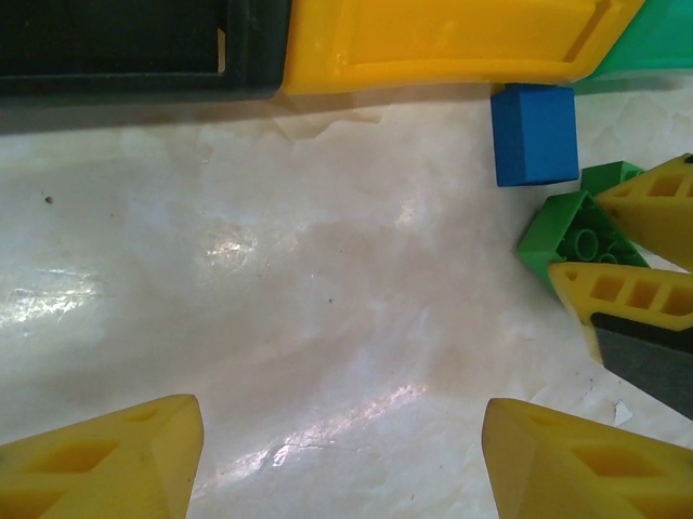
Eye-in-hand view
**Question:** Compute the depth of the black bin at (130, 44) in camera coordinates.
**Answer:** about 3.5 in

**Question:** How far into the scene is the spot at (509, 117), counting from the camera?
**Answer:** about 6.7 in

**Question:** From where the camera stands, is the spot at (544, 418) or the spot at (493, 215) closer?
**Answer:** the spot at (544, 418)

